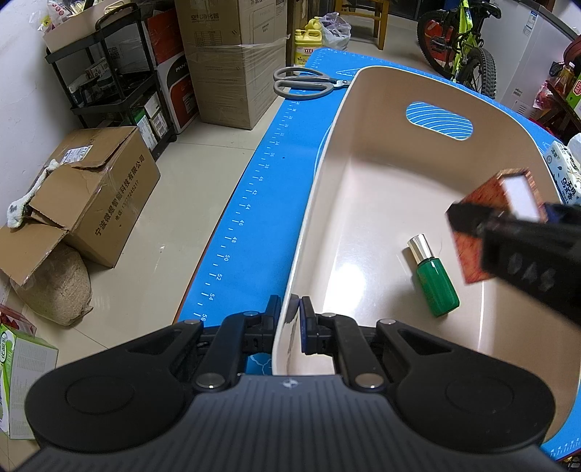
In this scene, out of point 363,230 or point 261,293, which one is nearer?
point 261,293

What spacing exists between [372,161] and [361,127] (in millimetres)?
48

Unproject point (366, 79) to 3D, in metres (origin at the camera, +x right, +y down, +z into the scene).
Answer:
(0.072, -0.153, 0.224)

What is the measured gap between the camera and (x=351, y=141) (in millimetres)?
282

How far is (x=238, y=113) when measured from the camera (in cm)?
96.9

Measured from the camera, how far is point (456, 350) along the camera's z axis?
0.208ft

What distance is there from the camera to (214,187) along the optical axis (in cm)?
88.1

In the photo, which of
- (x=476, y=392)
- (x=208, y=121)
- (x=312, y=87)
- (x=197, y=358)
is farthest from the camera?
(x=208, y=121)

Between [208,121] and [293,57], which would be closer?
[208,121]

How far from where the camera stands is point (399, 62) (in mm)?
1441

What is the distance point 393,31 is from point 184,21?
209.3 cm

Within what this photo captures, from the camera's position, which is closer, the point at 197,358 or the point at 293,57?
the point at 197,358

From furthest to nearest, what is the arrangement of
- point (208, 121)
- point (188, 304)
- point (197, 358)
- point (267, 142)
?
point (208, 121), point (267, 142), point (188, 304), point (197, 358)

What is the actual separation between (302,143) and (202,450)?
13.46 inches

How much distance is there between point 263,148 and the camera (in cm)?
33.0

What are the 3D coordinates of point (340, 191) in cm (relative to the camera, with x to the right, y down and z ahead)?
(5.2, -4.9, 28.4)

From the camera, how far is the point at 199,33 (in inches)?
26.96

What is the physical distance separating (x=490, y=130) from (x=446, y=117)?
0.187 metres

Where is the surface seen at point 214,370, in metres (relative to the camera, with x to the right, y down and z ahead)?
(-0.020, 0.035, 0.063)

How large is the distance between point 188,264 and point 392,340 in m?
0.749

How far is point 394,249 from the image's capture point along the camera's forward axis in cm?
25.7

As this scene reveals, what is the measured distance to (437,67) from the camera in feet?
4.581

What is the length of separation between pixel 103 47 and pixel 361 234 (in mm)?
823
